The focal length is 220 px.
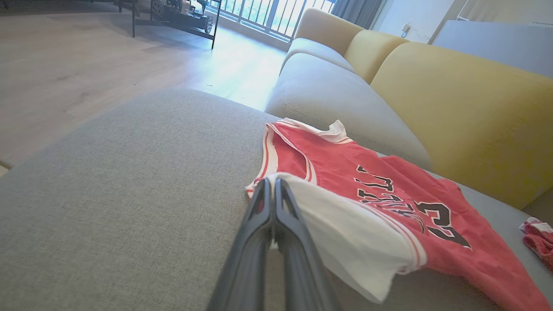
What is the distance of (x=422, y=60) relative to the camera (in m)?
1.02

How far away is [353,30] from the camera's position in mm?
2209

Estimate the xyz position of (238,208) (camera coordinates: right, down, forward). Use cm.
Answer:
(-3.9, 5.4, 22.8)

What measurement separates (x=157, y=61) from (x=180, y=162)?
1.42 metres

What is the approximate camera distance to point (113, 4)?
204.3 centimetres

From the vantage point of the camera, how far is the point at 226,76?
5.108 feet

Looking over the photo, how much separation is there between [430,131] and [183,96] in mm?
827

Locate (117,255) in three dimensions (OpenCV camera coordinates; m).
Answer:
(-0.120, 0.076, 0.162)

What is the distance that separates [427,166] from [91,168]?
0.83 m

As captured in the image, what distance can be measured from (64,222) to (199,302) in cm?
12.4

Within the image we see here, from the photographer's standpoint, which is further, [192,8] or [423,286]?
[192,8]

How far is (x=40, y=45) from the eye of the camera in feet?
3.42

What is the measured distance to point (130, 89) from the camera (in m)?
1.03

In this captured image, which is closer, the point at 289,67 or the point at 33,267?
the point at 33,267

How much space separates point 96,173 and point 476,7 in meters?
2.04

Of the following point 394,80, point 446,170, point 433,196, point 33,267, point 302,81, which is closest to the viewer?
point 33,267

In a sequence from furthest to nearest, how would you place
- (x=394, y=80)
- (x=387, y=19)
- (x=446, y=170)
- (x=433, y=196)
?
(x=387, y=19), (x=394, y=80), (x=446, y=170), (x=433, y=196)

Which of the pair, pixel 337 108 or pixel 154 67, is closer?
pixel 337 108

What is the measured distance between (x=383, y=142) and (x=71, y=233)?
732 millimetres

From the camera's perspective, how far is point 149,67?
4.164 feet

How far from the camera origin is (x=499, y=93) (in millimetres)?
615

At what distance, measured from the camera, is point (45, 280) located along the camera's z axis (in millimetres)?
136

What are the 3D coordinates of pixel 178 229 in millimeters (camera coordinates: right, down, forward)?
(-86, 65, 191)
